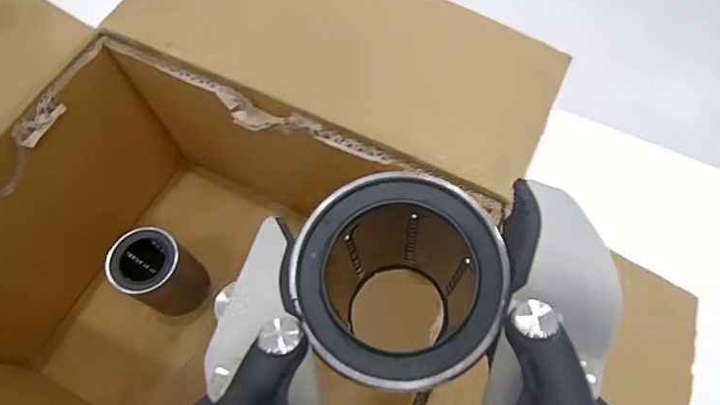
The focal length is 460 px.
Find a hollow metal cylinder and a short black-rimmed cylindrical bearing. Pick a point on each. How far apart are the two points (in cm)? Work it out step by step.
Hollow metal cylinder: pixel (149, 265), depth ~ 34.8 cm
Short black-rimmed cylindrical bearing: pixel (392, 219), depth ~ 11.4 cm
Gap across the image ~ 20.1 cm
Depth gap = 34.8 - 11.4 = 23.4 cm
Straight-line distance = sqrt(gap across the image**2 + depth gap**2) = sqrt(20.1**2 + 23.4**2) = 30.8 cm
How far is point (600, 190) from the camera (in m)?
0.460
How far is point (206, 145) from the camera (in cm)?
38.2
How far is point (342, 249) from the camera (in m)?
0.111
